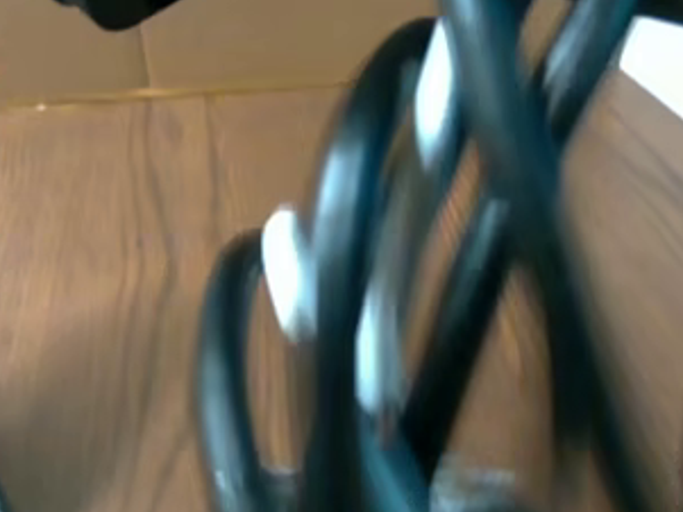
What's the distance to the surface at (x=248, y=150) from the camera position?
approximately 78.6 cm
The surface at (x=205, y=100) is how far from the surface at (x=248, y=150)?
approximately 14.0 cm
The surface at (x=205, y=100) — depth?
approximately 88.6 cm
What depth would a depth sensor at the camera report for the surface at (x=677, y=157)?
approximately 77.8 cm
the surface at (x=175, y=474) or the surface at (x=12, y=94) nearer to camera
the surface at (x=175, y=474)
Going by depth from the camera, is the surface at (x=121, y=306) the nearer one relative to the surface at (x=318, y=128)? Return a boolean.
true
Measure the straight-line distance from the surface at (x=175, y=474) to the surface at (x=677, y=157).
approximately 61.4 cm
